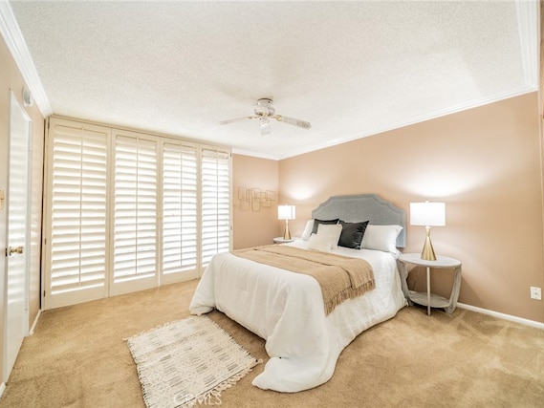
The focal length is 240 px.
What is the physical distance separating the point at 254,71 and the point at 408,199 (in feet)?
8.68

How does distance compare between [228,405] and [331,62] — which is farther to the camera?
[331,62]

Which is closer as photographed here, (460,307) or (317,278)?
(317,278)

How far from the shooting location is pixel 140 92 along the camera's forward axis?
245 centimetres

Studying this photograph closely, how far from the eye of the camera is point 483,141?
273cm

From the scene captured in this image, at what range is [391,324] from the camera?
2.50 m

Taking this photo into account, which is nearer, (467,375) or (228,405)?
(228,405)

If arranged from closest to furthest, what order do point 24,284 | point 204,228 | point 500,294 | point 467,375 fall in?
point 467,375, point 24,284, point 500,294, point 204,228

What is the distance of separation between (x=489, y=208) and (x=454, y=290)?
988 millimetres

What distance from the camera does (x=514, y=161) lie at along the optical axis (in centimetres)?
253

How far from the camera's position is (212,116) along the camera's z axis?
122 inches

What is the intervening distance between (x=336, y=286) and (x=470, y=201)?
6.69ft

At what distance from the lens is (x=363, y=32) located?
1675mm

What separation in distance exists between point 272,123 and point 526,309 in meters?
3.56

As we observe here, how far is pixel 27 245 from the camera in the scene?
2184 mm

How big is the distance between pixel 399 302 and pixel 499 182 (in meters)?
1.71

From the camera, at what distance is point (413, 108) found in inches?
117

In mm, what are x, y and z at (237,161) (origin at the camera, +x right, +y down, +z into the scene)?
(-707, -858, 4783)

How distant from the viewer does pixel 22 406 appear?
57.2 inches

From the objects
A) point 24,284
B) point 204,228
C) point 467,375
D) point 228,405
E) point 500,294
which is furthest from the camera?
point 204,228

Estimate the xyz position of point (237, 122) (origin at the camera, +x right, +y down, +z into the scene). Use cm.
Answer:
(-49, -116, 335)

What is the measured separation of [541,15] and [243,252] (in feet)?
9.59

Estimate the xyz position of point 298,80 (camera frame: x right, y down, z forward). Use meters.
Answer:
(0.25, -1.18, 2.26)
